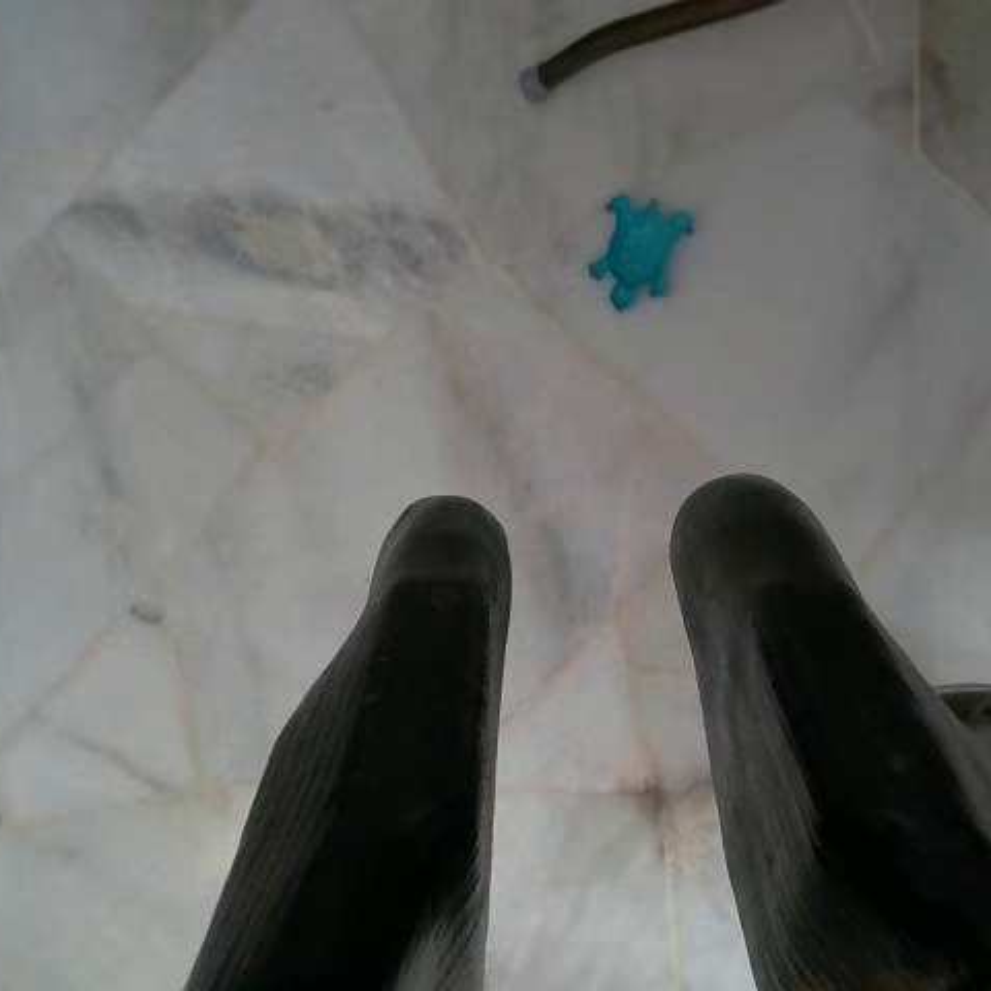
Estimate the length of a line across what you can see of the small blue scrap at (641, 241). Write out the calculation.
Real size ≈ 9.3 cm
Opposite edges: (617, 310), (656, 201)
Apparent size = √((656 − 617)² + (310 − 201)²) = 116 px
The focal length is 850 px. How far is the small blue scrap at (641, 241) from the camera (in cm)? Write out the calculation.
Depth = focal length × real size / apparent size = 850 × 9.3 / 116 = 68.1 cm
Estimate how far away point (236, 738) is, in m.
0.729
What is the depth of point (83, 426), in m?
0.773
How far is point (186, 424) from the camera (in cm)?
75.1
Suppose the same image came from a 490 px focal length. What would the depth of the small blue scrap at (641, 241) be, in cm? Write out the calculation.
Depth = focal length × real size / apparent size = 490 × 9.3 / 116 = 39.3 cm
